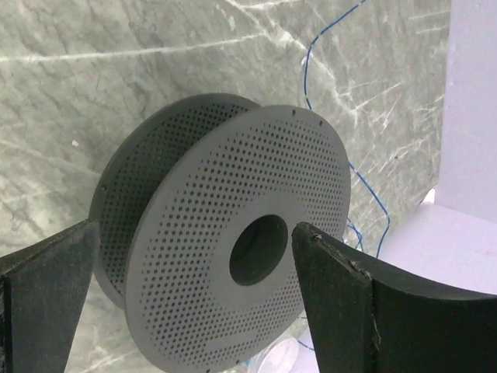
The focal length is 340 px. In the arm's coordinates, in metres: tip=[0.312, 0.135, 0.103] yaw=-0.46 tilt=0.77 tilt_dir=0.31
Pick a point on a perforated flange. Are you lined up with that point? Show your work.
Perforated flange: at (258, 180)
Going straight down, the gripper lands at: (164, 204)
Offset right in the image ≈ 0.065 m
Offset up in the image ≈ -0.001 m
Image right, in the arm's axes = (cos(yaw), sin(yaw)) = (cos(-0.46), sin(-0.46)) = (0.896, -0.444)
Image up, in the arm's axes = (-sin(yaw), cos(yaw)) = (0.444, 0.896)
Move = offset right × image right + offset up × image up = 0.065 × (0.896, -0.444) + (-0.001) × (0.444, 0.896) = (0.058, -0.030) m
Goal = tip + move = (0.312, 0.135) + (0.058, -0.030) = (0.370, 0.105) m
Length of the move = √(0.058² + (-0.030)²) = 0.065 m
Lined up (within 0.02 m)? 0.065 ≥ 0.02, so no
